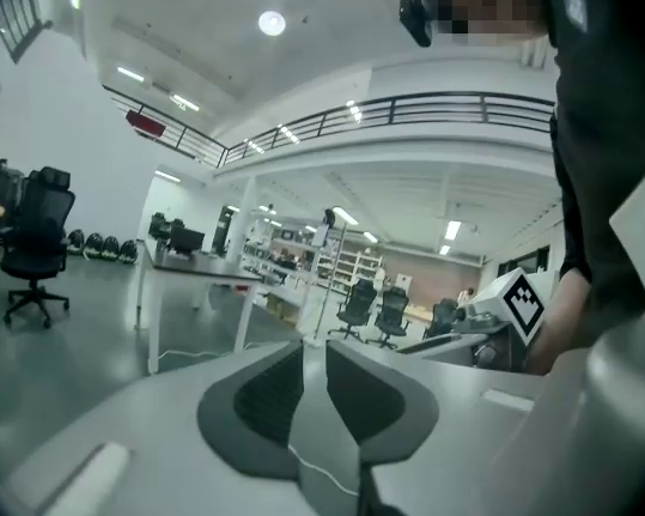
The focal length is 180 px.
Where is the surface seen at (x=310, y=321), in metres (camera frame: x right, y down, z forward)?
(-0.210, 1.145, 3.140)

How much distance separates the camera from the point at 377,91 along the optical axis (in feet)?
8.611

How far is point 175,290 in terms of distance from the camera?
2.340 m

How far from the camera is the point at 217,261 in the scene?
61.73 inches

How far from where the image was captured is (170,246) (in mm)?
1341

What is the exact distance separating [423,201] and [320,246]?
216.9 cm

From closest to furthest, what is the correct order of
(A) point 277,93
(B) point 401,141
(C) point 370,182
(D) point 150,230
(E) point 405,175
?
(B) point 401,141
(E) point 405,175
(C) point 370,182
(A) point 277,93
(D) point 150,230

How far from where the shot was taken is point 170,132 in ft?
10.884

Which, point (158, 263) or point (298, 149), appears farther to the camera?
point (298, 149)

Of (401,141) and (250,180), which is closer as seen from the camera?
(401,141)

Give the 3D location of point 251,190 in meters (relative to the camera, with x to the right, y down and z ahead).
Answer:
(-1.481, -1.416, 3.486)

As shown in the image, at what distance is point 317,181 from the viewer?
3.512m

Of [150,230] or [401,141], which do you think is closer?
[401,141]

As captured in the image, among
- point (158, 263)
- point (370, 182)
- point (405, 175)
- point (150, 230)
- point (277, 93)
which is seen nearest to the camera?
point (158, 263)

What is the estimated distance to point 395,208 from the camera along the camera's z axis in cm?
375.5

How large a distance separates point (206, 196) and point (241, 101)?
3.232 metres

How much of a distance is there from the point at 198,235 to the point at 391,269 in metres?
5.701

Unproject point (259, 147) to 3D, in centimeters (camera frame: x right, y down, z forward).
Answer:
(-152.7, -269.1, 380.6)

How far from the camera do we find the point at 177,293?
2257mm

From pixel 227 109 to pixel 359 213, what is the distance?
5.250 meters

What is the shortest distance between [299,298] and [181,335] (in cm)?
171.4

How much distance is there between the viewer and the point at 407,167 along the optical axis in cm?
189.2

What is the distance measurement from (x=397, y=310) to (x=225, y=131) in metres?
7.112
